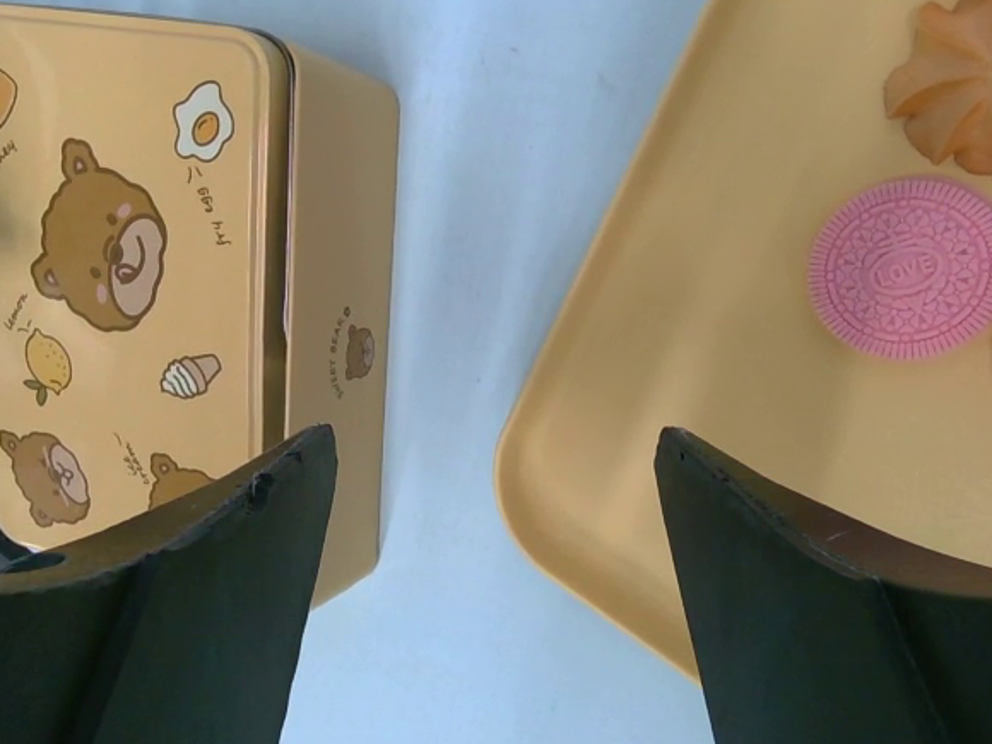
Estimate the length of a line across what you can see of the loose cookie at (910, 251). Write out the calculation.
True size ~ 4.4 cm
Edges: (910, 177), (910, 358)
Apparent size = 358 - 177 = 181 px
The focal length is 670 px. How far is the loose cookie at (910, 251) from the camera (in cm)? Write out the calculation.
Distance = focal length * true size / apparent size = 670 * 4.4 / 181 = 16.3 cm
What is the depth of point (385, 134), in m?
0.223
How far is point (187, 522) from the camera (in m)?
0.091
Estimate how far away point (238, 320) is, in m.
0.204
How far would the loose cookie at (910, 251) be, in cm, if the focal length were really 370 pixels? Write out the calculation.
Distance = focal length * true size / apparent size = 370 * 4.4 / 181 = 9.0 cm
